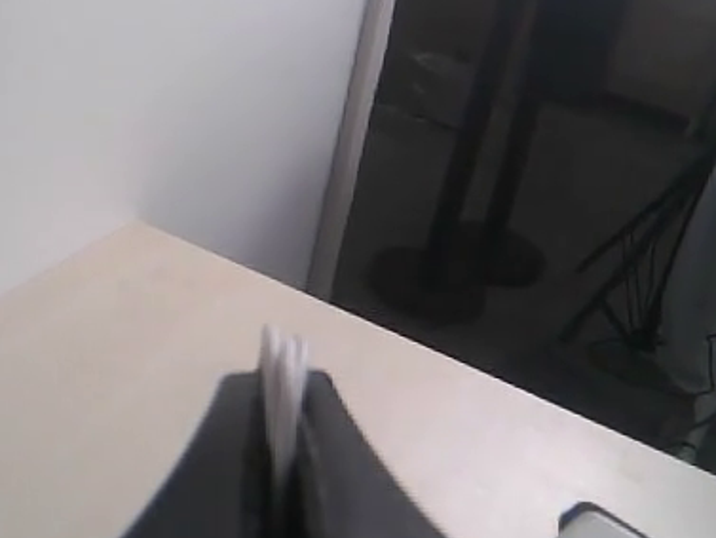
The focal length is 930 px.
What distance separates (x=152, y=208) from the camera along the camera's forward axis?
1029 millimetres

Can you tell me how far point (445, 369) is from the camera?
0.895 m

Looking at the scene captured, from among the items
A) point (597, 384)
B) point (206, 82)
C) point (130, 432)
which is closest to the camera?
point (130, 432)

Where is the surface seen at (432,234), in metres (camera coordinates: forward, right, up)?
(2.671, 0.207, 0.098)

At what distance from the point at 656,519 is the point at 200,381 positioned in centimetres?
37.7

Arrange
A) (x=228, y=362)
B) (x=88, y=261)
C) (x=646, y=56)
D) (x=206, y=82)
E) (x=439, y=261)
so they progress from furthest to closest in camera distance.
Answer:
(x=646, y=56) → (x=439, y=261) → (x=206, y=82) → (x=88, y=261) → (x=228, y=362)

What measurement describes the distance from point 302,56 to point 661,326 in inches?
57.78

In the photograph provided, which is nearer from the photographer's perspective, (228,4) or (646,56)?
(228,4)

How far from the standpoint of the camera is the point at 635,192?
330.5 cm

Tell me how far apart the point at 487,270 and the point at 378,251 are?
0.308 meters

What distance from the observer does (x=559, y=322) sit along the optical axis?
2.533 m

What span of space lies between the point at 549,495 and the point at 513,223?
224.1 centimetres

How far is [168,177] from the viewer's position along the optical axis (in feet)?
3.393

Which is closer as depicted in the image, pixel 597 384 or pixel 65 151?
pixel 65 151

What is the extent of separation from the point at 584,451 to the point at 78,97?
1.767ft

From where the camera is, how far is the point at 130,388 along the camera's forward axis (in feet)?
2.529

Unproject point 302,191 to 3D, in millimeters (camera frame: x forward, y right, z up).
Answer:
(1432, -84, 120)

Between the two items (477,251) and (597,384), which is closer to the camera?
(597,384)

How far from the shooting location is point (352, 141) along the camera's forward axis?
58.78 inches

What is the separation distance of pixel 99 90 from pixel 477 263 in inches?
77.48

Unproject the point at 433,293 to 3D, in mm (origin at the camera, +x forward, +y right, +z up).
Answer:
(2537, 200, -64)

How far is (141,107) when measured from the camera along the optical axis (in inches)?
36.46

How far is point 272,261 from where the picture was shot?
4.690ft
